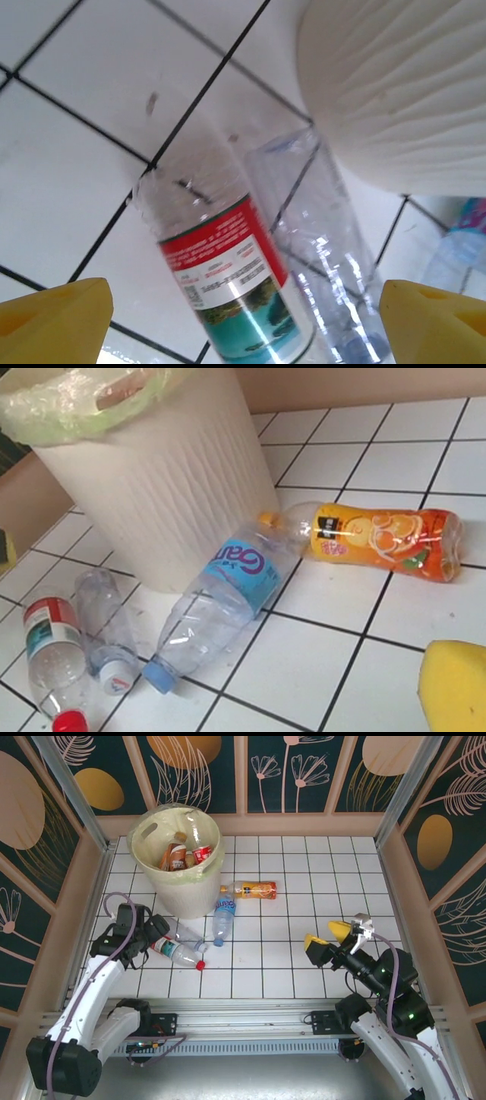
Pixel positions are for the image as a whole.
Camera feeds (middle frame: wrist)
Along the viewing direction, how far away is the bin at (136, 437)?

0.454 m

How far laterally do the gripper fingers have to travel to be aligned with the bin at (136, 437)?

0.037 m left

